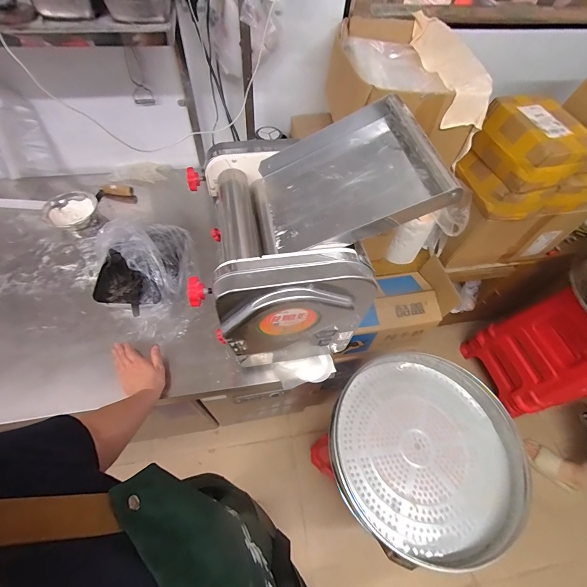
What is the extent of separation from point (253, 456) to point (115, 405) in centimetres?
93.9

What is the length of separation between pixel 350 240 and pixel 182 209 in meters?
0.686

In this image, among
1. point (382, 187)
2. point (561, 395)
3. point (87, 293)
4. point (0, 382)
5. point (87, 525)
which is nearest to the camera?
point (87, 525)

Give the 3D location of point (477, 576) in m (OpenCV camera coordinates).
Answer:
(0.668, 1.027, 1.117)

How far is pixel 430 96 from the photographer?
1.898 feet

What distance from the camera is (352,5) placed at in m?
0.754

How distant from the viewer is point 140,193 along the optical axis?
994 mm

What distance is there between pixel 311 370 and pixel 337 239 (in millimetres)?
369

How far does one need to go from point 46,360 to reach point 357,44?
1038 mm

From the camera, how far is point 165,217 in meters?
0.967

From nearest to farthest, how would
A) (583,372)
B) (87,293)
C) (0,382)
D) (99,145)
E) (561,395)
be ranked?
(0,382)
(87,293)
(99,145)
(583,372)
(561,395)

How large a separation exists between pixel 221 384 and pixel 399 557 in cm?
58.0

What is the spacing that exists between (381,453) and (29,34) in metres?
1.236

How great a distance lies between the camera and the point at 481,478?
0.835m

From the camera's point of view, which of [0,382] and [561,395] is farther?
[561,395]

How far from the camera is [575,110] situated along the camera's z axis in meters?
0.766

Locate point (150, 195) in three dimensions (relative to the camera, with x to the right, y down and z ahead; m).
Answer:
(-0.471, -0.324, 0.997)

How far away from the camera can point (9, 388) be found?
0.654 meters

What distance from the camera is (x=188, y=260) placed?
81.0 cm

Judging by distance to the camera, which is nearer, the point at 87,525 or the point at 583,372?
the point at 87,525

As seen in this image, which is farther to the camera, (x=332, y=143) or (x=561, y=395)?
(x=561, y=395)

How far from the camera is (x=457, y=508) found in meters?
0.802

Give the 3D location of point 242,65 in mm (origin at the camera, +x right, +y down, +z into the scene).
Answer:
(-131, -591, 781)
